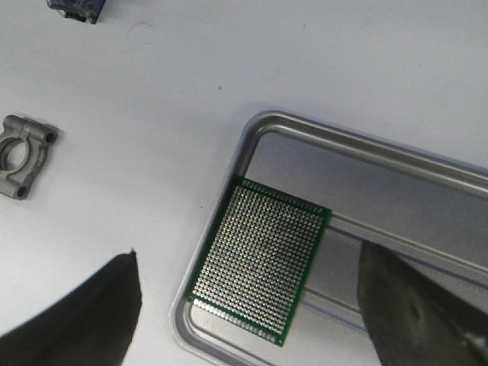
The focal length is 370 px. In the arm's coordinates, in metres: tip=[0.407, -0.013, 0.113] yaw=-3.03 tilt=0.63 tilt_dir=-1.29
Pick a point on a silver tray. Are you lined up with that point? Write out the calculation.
Silver tray: pixel (417, 203)
Going straight down, the gripper lands at: (273, 275)
Error right in the image ≈ 0.083 m
Error up in the image ≈ 0.038 m
Image right, in the arm's axes = (cos(yaw), sin(yaw)) = (cos(-3.03), sin(-3.03)) = (-0.994, -0.111)
Image up, in the arm's axes = (-sin(yaw), cos(yaw)) = (0.111, -0.994)
Move = error right · image right + error up · image up = 0.083 · (-0.994, -0.111) + 0.038 · (0.111, -0.994) = (-0.078, -0.047) m
Goal = tip + move = (0.407, -0.013) + (-0.078, -0.047) = (0.329, -0.060) m
Distance to move = √((-0.078)² + (-0.047)²) = 0.091 m
Lined up (within 0.02 m)? 0.091 ≥ 0.02, so no
